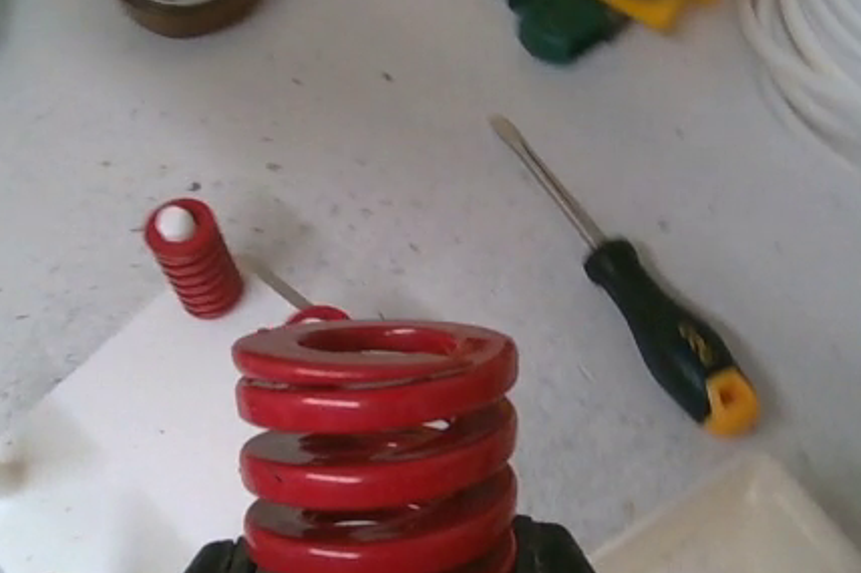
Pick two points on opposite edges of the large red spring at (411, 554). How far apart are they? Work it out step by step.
Physical span ≈ 2.8 cm
Opposite edges: (252, 554), (513, 554)
Span in the image = 513 - 252 = 261 px
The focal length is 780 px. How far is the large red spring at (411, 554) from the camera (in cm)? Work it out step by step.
Distance = focal length × physical span / span in the image = 780 × 2.8 / 261 = 8.4 cm
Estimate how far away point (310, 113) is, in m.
0.427
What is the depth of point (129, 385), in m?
0.342
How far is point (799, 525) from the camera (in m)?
0.292
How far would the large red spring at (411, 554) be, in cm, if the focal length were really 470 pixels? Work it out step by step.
Distance = focal length × physical span / span in the image = 470 × 2.8 / 261 = 5.0 cm
